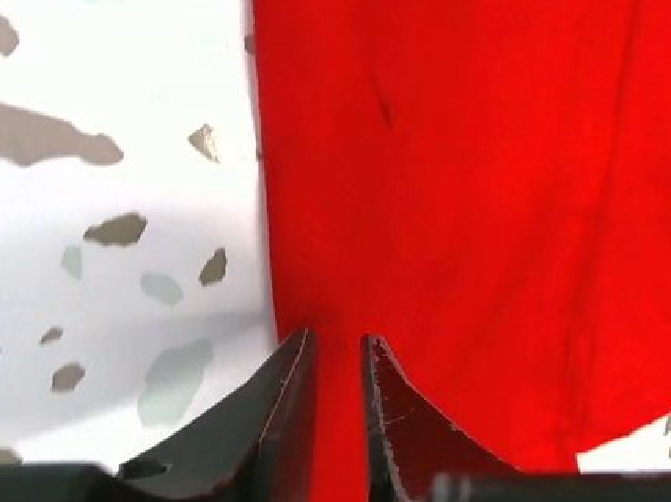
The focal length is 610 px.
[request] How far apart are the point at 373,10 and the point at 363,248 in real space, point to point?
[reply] 6 cm
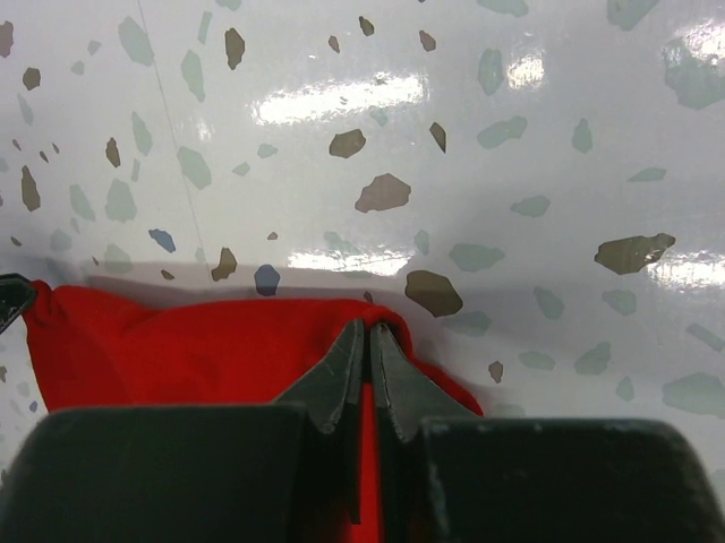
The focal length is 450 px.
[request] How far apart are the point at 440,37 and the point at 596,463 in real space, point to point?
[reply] 12 cm
